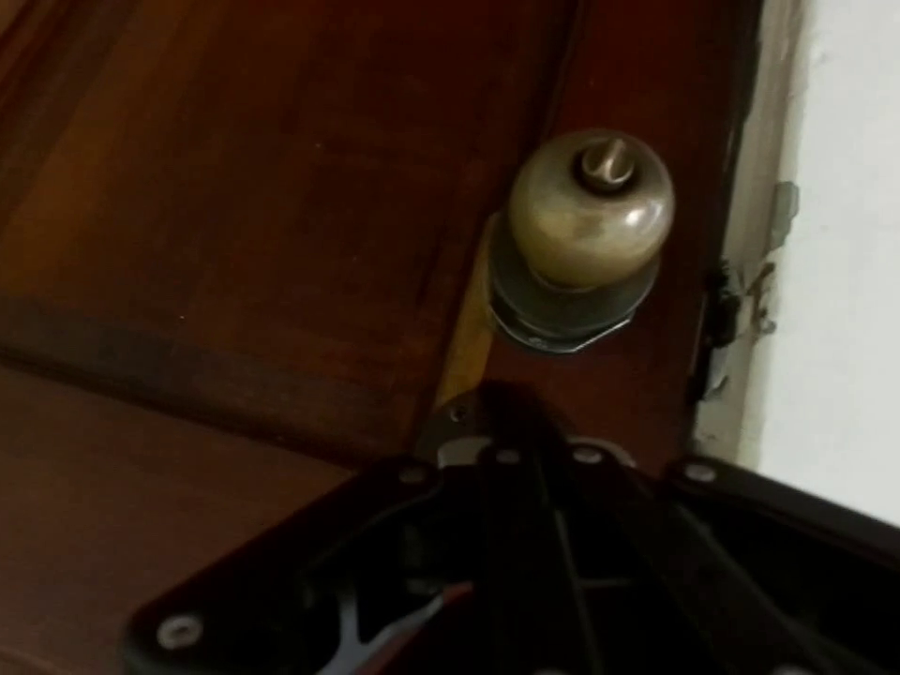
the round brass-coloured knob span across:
0.05m
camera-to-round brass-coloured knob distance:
0.21m
